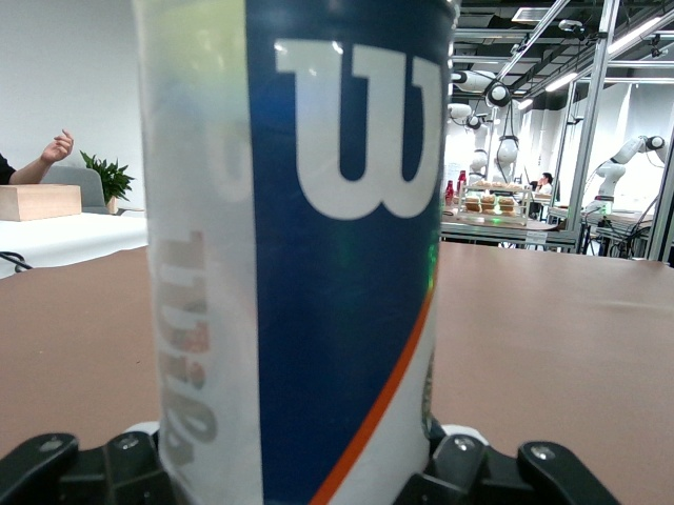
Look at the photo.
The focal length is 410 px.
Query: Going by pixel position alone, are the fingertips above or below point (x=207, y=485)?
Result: Above
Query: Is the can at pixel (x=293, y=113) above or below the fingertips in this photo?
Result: Above
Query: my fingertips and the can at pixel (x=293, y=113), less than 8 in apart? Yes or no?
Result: Yes
